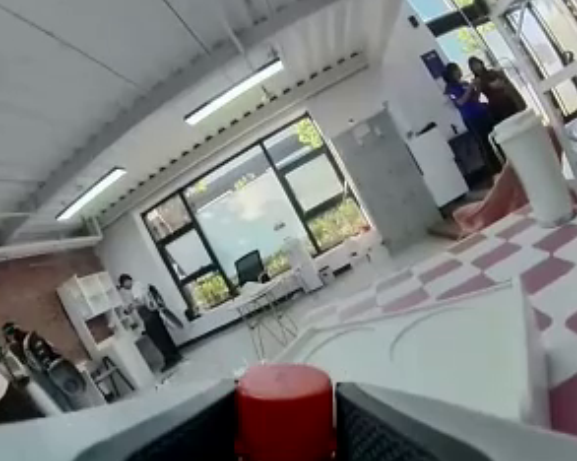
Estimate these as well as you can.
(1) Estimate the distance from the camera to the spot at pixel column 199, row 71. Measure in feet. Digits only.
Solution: 9.0
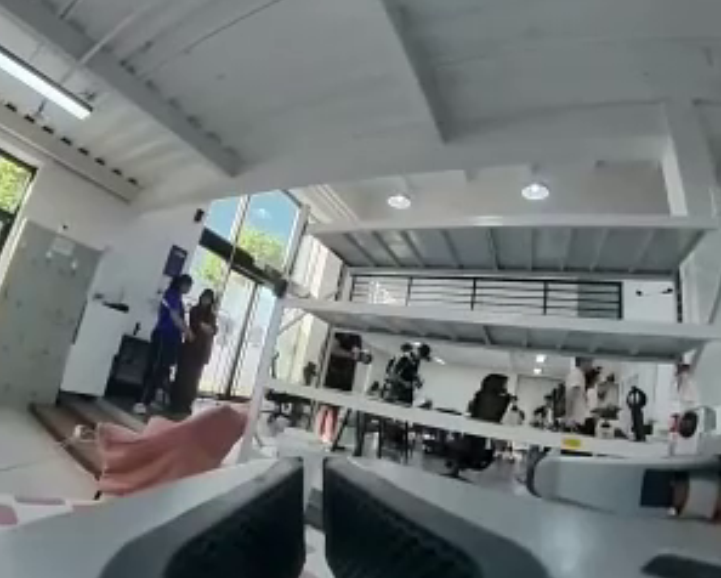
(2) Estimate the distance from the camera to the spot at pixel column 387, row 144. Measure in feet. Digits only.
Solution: 8.8
